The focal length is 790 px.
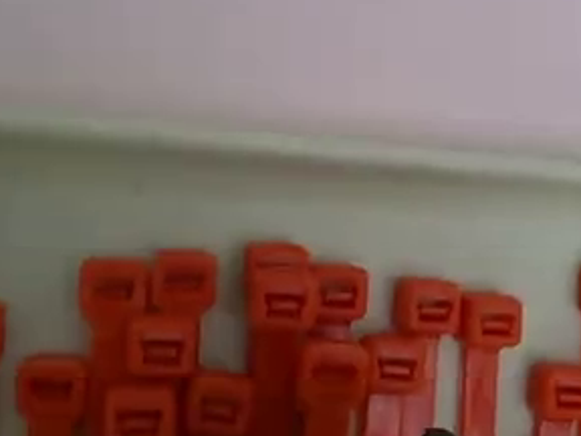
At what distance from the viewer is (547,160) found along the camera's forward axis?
12.6 centimetres

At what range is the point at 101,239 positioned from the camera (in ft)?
0.38

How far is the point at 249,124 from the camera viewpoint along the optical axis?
0.12 meters

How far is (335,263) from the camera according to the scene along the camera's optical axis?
0.12 metres

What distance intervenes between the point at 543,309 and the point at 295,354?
0.04 metres

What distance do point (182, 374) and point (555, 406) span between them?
0.06m

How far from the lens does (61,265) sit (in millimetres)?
114

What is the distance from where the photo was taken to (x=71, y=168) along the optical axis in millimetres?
114

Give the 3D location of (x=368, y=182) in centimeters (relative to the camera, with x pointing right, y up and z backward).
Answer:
(1.2, 0.6, -12.4)

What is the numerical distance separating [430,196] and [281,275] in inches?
1.15

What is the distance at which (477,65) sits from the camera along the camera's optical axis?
0.433ft

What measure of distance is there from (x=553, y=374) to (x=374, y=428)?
1.17 inches

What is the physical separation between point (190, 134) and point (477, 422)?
63mm

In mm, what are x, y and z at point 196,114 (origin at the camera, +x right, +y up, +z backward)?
(-15, 16, -122)

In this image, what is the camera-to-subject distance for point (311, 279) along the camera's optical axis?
0.11 meters

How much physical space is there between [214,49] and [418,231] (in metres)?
0.04

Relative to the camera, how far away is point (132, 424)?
0.11 meters

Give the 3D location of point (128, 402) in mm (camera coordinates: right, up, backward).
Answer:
(-22, -25, -106)
